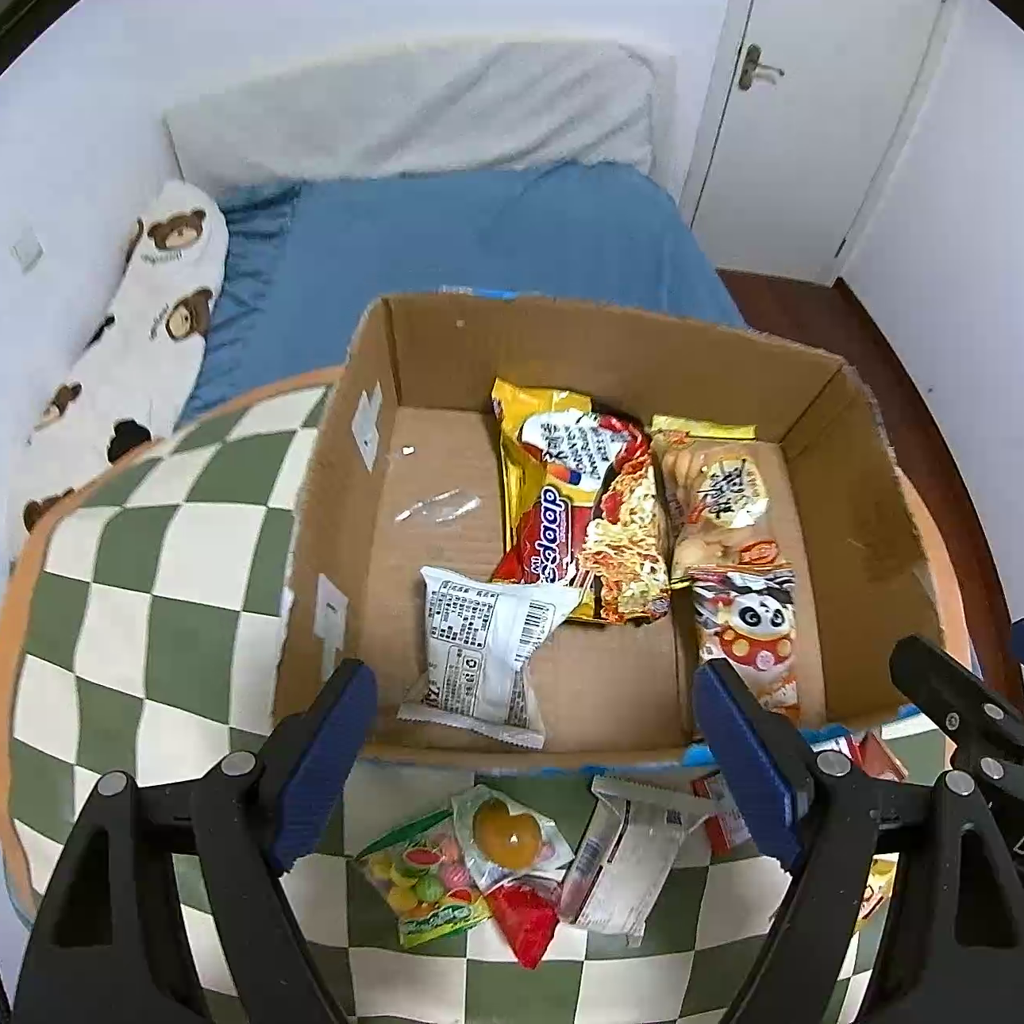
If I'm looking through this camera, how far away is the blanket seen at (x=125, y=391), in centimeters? 69.8 centimeters
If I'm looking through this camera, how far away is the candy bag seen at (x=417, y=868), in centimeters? 23.3 centimeters
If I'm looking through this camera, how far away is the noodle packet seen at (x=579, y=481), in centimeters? 29.3 centimeters
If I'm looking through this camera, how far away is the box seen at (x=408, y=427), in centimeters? 34.6 centimeters
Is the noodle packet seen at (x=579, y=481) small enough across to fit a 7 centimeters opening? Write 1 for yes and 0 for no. 0
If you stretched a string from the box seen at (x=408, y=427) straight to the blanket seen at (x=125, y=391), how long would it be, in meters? 0.835 meters
